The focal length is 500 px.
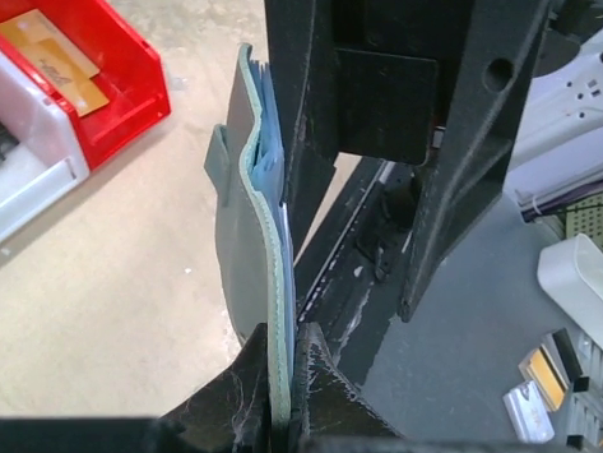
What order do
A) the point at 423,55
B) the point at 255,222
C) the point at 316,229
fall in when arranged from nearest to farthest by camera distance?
1. the point at 255,222
2. the point at 423,55
3. the point at 316,229

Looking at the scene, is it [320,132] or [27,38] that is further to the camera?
[27,38]

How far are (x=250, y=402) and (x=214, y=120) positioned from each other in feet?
1.834

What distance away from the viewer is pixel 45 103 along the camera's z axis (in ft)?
1.381

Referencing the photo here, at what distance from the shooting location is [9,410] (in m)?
0.394

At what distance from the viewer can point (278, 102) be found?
0.538 feet

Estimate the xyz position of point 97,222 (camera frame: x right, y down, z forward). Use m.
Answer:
(-0.198, -0.003, 0.488)

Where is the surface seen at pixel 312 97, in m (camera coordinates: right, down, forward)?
(0.004, -0.044, 0.171)

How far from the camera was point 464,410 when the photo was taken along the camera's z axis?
66.5 cm

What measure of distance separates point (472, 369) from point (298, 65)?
2.132 feet

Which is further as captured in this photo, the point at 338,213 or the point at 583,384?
the point at 583,384

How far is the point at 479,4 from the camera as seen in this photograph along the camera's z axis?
139mm

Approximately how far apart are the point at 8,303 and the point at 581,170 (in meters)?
0.890

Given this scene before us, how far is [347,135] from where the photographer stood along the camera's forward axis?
21.0 centimetres

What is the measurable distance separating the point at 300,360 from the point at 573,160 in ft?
2.977

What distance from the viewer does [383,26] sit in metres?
0.173

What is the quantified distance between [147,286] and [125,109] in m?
0.193

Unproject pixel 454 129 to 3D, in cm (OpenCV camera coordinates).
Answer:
(4.6, -2.9, 15.0)

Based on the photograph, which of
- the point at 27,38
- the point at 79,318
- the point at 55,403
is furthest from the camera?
the point at 27,38

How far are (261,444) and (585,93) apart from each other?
0.508 metres

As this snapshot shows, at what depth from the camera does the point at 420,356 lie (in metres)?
0.654

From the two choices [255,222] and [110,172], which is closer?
[255,222]

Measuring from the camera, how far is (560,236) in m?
0.990
